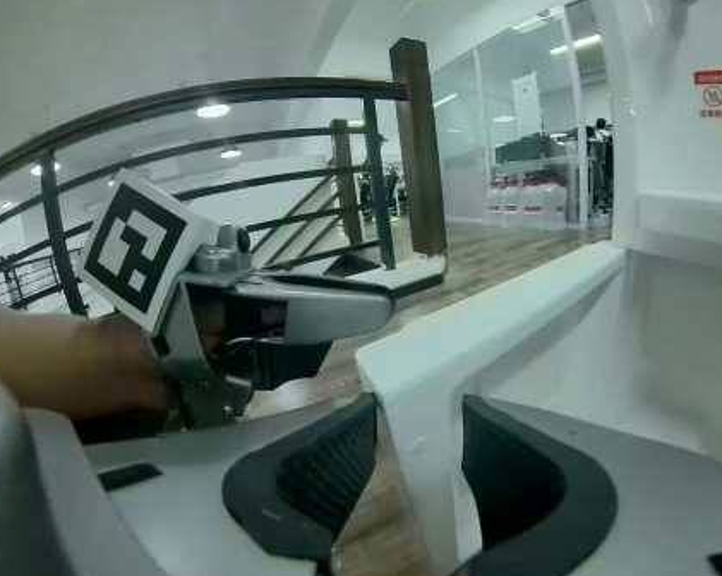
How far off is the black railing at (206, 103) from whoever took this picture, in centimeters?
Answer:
It's about 84.0 centimeters away.
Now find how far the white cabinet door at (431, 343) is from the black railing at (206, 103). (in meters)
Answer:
Estimated: 1.217 meters.
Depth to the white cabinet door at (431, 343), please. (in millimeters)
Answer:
Approximately 118 millimeters.
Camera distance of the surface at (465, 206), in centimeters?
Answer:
I'd estimate 340.8 centimeters.
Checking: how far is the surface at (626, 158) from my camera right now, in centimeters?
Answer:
14.1 centimeters or so.
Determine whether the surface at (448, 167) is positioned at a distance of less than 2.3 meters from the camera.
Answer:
no
